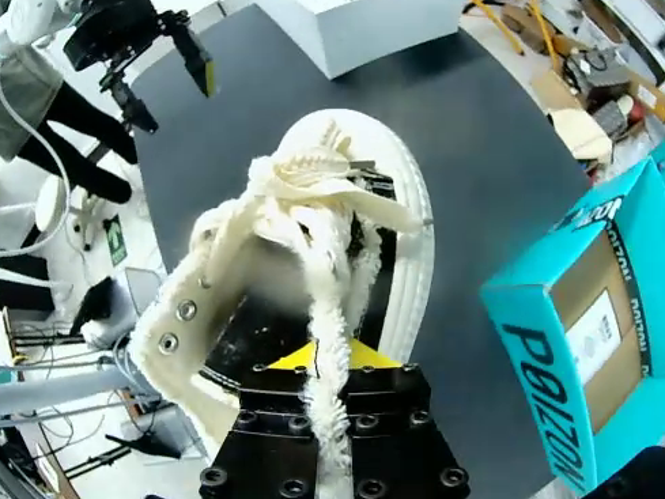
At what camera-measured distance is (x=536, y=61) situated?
3.805 feet

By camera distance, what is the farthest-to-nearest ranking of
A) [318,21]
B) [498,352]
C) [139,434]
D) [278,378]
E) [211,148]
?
[139,434] > [211,148] > [498,352] > [318,21] > [278,378]

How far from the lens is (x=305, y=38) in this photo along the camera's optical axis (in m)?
0.372

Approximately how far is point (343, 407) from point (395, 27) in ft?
1.609

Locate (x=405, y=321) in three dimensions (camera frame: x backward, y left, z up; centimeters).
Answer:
(-12.9, -3.4, -3.4)

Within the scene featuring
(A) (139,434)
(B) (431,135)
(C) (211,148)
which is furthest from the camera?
(A) (139,434)

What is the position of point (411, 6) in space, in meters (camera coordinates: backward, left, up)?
(-0.310, -0.119, 0.371)

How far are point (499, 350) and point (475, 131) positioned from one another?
12.53 inches

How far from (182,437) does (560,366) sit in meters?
1.101

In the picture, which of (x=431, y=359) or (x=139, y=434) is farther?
(x=139, y=434)

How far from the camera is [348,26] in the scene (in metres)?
0.314

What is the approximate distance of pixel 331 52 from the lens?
0.353 metres

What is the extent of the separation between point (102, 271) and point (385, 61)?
174.3 cm

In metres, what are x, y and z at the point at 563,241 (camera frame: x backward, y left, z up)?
(-0.238, -0.250, 0.006)

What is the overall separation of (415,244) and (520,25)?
217.1 cm

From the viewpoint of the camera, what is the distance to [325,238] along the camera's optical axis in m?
0.103

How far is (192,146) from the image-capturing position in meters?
0.427

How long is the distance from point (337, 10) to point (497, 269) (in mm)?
406

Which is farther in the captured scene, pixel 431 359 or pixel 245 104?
pixel 245 104

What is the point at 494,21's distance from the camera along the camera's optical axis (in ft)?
3.484

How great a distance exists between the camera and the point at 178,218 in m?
0.409

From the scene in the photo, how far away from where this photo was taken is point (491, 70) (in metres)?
0.381

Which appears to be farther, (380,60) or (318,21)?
(380,60)
